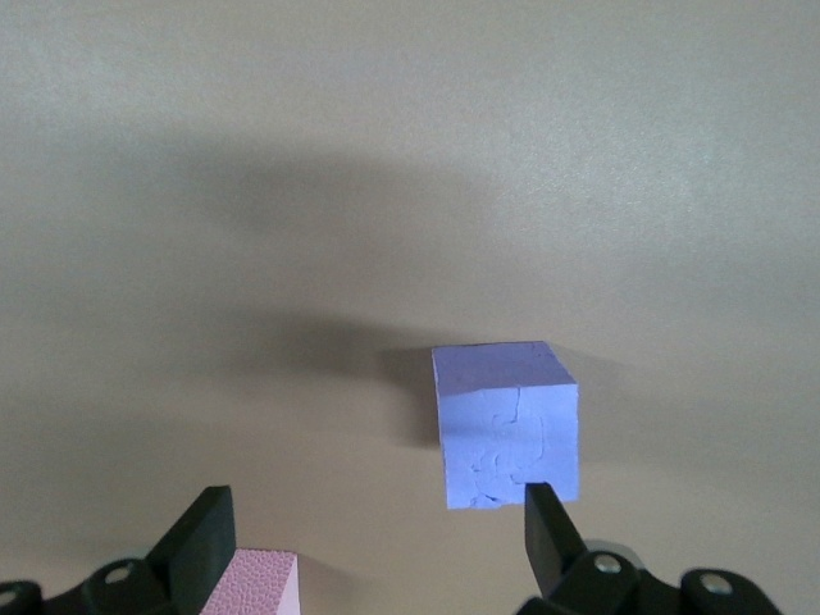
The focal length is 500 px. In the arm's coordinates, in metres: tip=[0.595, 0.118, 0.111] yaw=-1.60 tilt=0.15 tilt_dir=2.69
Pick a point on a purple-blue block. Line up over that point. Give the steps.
Purple-blue block: at (508, 396)
Where the gripper would land: (404, 365)
Gap right in the image: about 0.049 m
Gap up in the image: about 0.007 m (measured parallel to the ground, though from here the point appears below the landing spot)
Image right, in the arm's axes = (cos(yaw), sin(yaw)) = (cos(-1.60), sin(-1.60)) = (-0.029, -1.000)
Image up, in the arm's axes = (-sin(yaw), cos(yaw)) = (1.000, -0.029)
Move = gap right * image right + gap up * image up = 0.049 * (-0.029, -1.000) + 0.007 * (1.000, -0.029) = (0.006, -0.049) m
Goal = tip + move = (0.595, 0.118) + (0.006, -0.049) = (0.601, 0.069) m
Distance to move = sqrt(0.006^2 + (-0.049)^2) = 0.049 m
Lined up to begin with (within 0.02 m)? 0.049 >= 0.02, so no
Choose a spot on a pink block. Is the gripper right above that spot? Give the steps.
Pink block: at (258, 583)
Where the gripper would land: (404, 365)
Gap right in the image: about -0.086 m
Gap up in the image: about -0.127 m
Image right, in the arm's axes = (cos(yaw), sin(yaw)) = (cos(-1.60), sin(-1.60)) = (-0.029, -1.000)
Image up, in the arm's axes = (-sin(yaw), cos(yaw)) = (1.000, -0.029)
Move = gap right * image right + gap up * image up = -0.086 * (-0.029, -1.000) + (-0.127) * (1.000, -0.029) = (-0.125, 0.090) m
Goal = tip + move = (0.595, 0.118) + (-0.125, 0.090) = (0.470, 0.208) m
Distance to move = sqrt((-0.125)^2 + 0.090^2) = 0.154 m
Lined up (within 0.02 m)? 0.154 >= 0.02, so no
